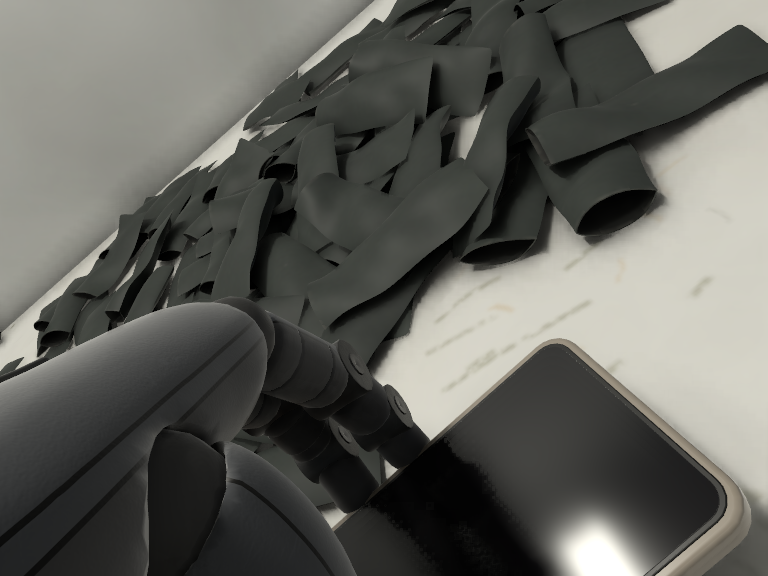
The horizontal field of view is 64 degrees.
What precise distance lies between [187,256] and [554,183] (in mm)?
360

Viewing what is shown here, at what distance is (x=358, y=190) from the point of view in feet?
1.24

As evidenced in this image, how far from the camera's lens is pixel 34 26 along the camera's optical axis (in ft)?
2.19

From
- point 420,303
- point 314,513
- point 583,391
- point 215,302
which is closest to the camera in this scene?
point 314,513

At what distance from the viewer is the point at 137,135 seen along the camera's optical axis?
75.0 cm

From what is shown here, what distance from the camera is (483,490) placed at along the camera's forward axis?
172 mm

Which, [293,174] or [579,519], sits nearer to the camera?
[579,519]

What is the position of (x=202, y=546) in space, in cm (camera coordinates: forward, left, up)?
(7.9, 2.3, -3.3)

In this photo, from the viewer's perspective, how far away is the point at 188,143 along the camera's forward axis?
771mm

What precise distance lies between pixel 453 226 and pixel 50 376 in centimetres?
24.0

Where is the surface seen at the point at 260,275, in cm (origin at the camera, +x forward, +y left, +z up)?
(39.1, 7.9, 0.8)

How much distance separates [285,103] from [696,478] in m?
0.57

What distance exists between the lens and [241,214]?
428 millimetres

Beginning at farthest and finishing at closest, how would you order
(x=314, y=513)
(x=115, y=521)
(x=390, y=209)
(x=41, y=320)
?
1. (x=41, y=320)
2. (x=390, y=209)
3. (x=314, y=513)
4. (x=115, y=521)

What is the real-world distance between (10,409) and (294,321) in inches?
10.92

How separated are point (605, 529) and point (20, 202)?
0.80m

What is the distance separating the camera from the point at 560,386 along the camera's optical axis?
17.8cm

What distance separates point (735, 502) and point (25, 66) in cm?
78.4

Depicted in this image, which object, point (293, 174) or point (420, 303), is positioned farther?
point (293, 174)

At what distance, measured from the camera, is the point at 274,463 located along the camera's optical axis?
0.28 m

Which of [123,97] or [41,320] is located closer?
[41,320]

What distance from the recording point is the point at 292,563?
0.08 metres

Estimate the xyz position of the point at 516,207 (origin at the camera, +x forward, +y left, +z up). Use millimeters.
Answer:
(296, -64, 39)
